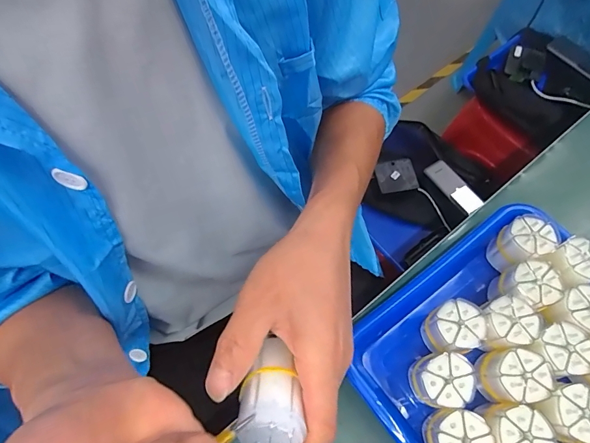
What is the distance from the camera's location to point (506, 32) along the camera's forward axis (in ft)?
3.660

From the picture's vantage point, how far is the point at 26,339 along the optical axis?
0.926 feet

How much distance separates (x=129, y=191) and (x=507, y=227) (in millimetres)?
316

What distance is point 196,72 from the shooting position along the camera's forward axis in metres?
0.228

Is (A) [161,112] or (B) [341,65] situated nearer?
(A) [161,112]

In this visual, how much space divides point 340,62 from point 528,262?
8.93 inches

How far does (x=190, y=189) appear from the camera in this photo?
0.979ft

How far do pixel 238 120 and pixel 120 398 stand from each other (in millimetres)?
178

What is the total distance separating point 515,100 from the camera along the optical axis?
75.4 cm

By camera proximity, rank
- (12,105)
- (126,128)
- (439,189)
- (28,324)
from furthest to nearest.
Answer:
(439,189), (28,324), (126,128), (12,105)

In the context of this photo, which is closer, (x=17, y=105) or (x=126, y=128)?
(x=17, y=105)

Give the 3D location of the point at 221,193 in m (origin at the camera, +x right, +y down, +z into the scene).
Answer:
(-0.062, -0.023, 0.317)

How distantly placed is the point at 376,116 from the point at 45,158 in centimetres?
27.7

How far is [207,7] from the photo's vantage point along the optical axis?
0.190m

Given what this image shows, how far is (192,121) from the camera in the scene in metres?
0.253

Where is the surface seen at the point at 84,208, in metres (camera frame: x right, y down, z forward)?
(-0.143, -0.009, 0.256)

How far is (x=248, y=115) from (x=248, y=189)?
0.091 meters

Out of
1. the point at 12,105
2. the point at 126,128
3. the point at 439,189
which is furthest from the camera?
the point at 439,189

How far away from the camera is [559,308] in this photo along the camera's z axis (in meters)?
0.300

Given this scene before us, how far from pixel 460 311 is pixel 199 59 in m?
0.264

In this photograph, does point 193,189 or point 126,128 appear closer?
point 126,128

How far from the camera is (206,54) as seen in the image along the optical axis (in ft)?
0.713

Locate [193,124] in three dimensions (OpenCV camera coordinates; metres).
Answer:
(-0.069, -0.066, 0.256)
